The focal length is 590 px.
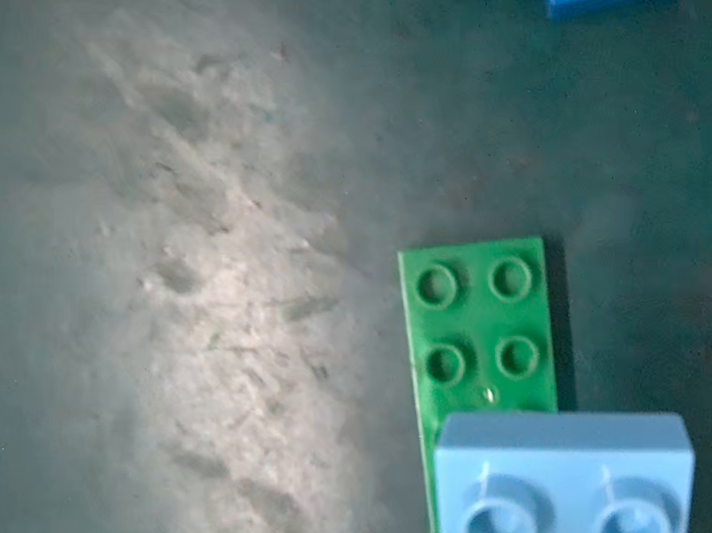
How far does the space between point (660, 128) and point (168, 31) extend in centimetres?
11.8

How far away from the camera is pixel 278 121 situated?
158mm

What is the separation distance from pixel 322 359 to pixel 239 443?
0.096 feet

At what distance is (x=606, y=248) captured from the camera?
13.9cm

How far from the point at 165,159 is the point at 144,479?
7.4 centimetres

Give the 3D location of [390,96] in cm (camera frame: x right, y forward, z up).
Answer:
(1.0, 15.1, 3.8)

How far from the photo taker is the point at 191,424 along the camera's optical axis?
0.537ft

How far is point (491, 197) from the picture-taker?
14.6 centimetres

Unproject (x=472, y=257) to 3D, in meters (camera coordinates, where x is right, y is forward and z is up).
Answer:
(0.027, 0.136, 0.002)

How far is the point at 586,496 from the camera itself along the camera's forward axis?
71mm

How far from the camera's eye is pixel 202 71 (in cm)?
16.2

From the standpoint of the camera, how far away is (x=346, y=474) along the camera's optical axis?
6.10 inches

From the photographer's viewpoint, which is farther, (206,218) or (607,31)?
(206,218)

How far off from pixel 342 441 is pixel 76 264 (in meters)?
0.074

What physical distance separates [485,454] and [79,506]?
0.131m

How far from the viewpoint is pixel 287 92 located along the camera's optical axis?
157 millimetres

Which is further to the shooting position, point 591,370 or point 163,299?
point 163,299

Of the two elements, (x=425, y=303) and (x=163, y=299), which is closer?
(x=425, y=303)

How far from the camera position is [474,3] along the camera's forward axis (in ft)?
0.480

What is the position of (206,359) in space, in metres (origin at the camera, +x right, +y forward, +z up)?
(-0.034, 0.162, -0.022)

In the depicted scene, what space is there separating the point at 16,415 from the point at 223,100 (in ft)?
0.290
